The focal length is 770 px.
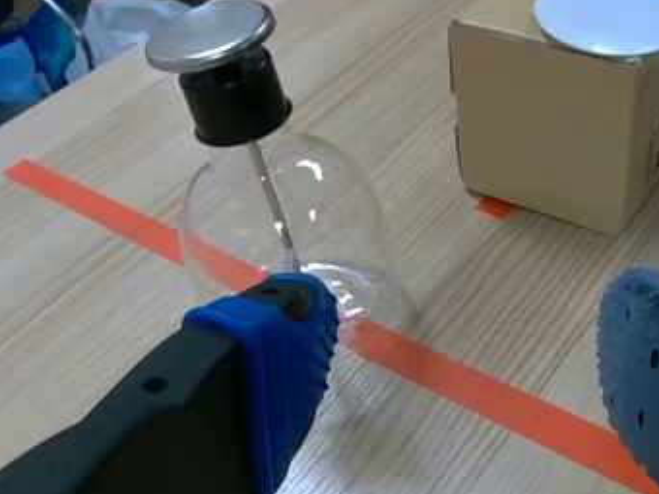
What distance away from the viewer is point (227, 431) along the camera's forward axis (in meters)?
0.11

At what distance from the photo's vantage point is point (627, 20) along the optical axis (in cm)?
33.4

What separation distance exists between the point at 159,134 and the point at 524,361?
322 mm

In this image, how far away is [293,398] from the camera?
0.410ft

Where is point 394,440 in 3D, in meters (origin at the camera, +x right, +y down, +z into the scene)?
(0.028, 0.082, 0.320)

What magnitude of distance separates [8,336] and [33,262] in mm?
58

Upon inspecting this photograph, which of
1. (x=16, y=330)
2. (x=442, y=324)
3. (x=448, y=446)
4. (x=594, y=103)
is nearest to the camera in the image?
(x=448, y=446)

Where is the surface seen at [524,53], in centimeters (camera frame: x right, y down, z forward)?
(9.0, -8.9, 34.6)

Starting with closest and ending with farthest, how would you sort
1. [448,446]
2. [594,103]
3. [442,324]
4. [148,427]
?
[148,427]
[448,446]
[594,103]
[442,324]

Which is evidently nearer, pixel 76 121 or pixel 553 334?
pixel 553 334

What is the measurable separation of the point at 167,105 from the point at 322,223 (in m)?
0.29

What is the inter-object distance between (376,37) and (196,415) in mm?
529

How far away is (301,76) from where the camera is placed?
568 millimetres

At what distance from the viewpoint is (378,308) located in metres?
0.36

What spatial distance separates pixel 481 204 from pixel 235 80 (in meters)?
0.18

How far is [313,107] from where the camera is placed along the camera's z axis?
0.53m

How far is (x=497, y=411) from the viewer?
0.32 m

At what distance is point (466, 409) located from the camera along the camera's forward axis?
0.32 meters

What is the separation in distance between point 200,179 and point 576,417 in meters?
0.19

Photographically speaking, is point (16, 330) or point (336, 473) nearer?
point (336, 473)

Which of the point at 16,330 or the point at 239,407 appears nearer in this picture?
the point at 239,407

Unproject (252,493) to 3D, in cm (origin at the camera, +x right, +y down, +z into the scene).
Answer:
(-1.2, 3.9, 12.1)

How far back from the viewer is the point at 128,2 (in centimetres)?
207.4
